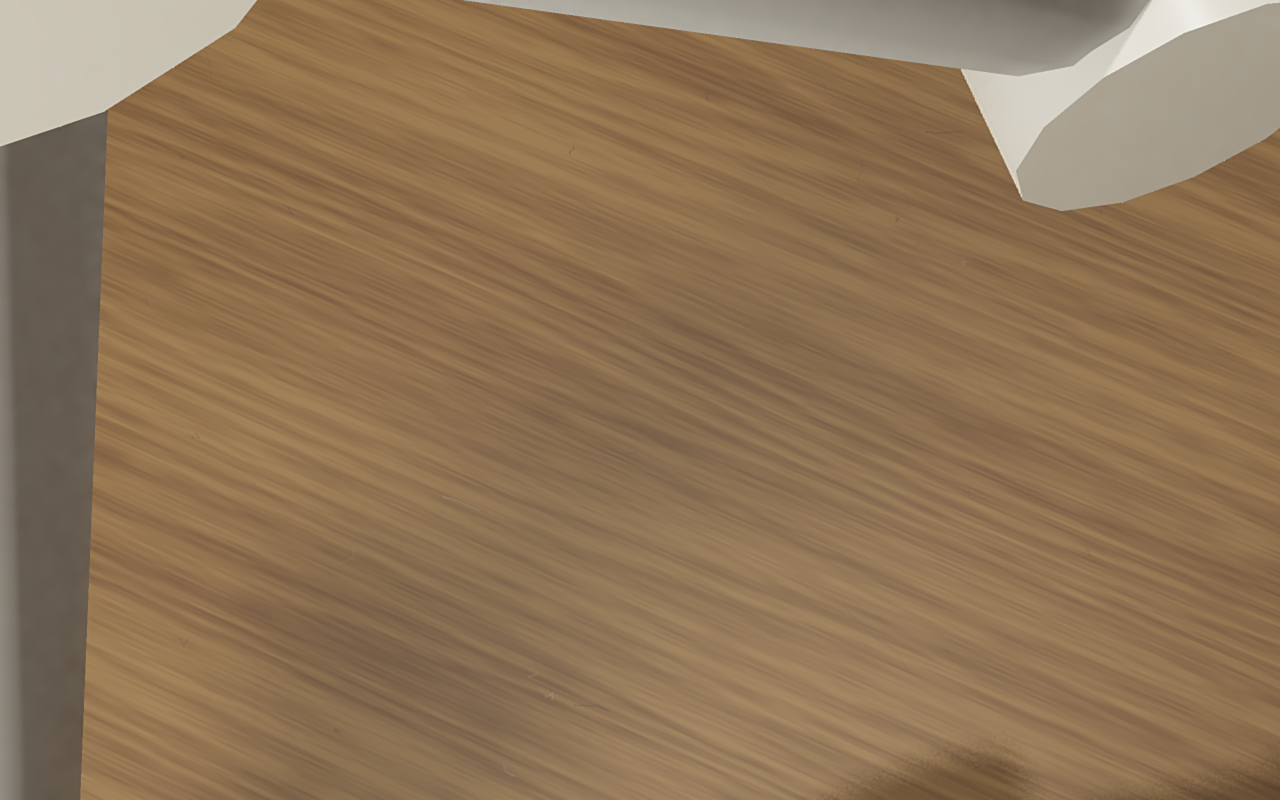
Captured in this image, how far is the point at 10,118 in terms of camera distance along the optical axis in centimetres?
18.0

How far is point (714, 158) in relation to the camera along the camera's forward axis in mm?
766

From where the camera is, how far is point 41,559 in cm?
28.8

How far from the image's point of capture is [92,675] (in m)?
0.71

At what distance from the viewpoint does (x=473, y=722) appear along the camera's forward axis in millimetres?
705

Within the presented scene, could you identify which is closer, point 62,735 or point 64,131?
point 64,131

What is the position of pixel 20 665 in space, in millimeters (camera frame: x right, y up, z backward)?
(-76, -33, -311)

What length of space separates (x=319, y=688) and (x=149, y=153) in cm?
17.7

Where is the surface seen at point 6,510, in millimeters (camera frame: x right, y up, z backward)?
(-66, -12, -266)

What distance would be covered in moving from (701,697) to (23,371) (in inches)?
18.87

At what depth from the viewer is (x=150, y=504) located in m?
0.73

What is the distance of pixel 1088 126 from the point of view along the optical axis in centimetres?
35.7

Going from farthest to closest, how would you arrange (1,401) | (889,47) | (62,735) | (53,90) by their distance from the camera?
(62,735) → (889,47) → (1,401) → (53,90)

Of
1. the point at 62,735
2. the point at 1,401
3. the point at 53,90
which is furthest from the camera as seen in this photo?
the point at 62,735

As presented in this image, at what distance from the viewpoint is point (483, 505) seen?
0.73 meters

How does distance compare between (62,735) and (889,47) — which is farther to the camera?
(62,735)

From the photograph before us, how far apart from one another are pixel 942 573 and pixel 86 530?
43.8 centimetres

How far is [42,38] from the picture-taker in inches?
6.78

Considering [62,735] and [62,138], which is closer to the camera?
[62,138]

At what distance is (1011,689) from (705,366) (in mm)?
129

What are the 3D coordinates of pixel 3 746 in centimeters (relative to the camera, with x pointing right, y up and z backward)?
(-8.4, -4.6, -33.5)

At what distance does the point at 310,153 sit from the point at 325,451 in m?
0.10

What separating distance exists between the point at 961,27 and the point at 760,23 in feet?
0.14
